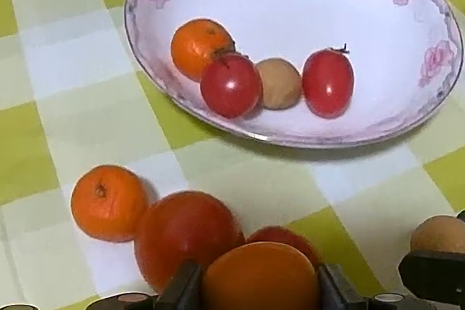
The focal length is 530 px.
Q1. Someone told to hand over the left one of the round cherry tomato at x=231, y=86 and the oval cherry tomato at x=327, y=84, as seen in this photo, gives the round cherry tomato at x=231, y=86. Was that wrong?
A1. no

Q2. Suppose scene points in front of the lens get negative z values. Which object's z is the minimum of the two, the orange tangerine at x=261, y=295 or the round cherry tomato at x=231, y=86?
A2. the round cherry tomato

Q3. To find the oval cherry tomato at x=327, y=84 in the image after spotting the round cherry tomato at x=231, y=86, should I look right or left?
A3. right

Q4. Comparing closeness to the camera, which of these claims is a mistake: the orange tangerine at x=261, y=295 is nearer or the tan fruit at x=280, y=93 is nearer?
A4. the tan fruit is nearer

